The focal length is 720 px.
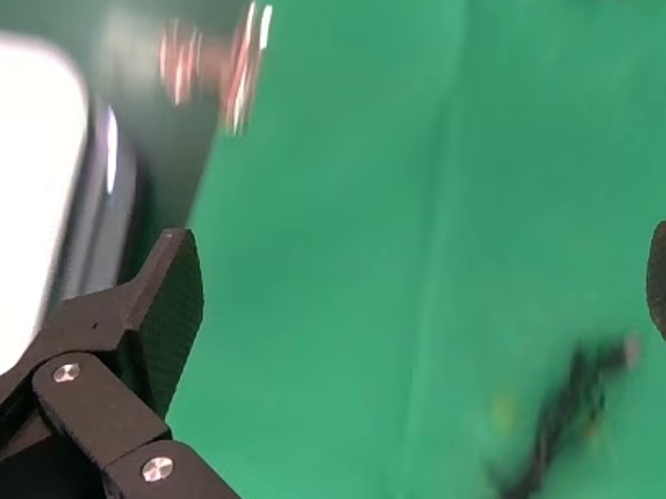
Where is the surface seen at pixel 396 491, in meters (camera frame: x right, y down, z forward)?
(0.039, 0.144, 0.432)

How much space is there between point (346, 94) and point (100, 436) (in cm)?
40.6

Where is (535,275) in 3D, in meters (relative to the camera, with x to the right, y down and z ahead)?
(0.133, 0.017, 0.460)

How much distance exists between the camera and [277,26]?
1.580 ft

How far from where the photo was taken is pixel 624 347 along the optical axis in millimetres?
453

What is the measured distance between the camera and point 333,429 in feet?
1.45

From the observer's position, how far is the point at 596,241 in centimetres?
46.5

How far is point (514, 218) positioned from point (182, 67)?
0.25m

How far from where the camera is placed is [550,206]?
0.47 meters

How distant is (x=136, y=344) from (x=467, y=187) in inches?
14.81

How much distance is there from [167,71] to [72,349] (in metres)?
0.41

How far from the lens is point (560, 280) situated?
46.0 cm

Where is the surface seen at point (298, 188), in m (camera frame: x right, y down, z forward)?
(-0.022, -0.040, 0.468)

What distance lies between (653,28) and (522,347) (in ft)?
0.80

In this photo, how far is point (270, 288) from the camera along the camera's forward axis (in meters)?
0.46

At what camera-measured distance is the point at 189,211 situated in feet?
1.55

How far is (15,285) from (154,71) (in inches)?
6.56

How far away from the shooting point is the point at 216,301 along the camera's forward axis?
0.46 metres
